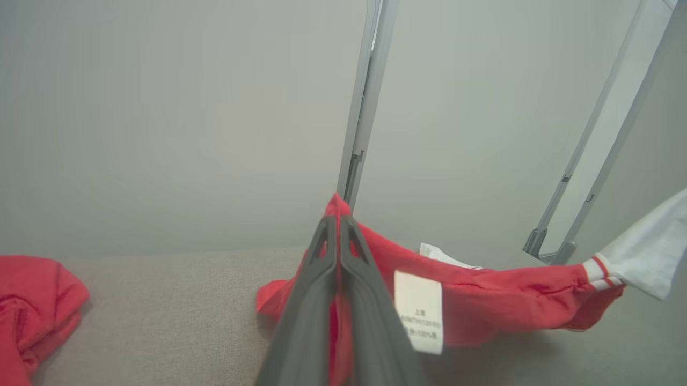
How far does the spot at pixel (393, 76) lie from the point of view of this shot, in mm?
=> 686
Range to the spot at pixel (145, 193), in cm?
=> 57.7
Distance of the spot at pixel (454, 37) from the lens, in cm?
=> 69.6
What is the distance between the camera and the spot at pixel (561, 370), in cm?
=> 30.7
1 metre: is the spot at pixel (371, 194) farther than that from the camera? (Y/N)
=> N
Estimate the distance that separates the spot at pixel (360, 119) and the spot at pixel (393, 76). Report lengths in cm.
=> 13.9
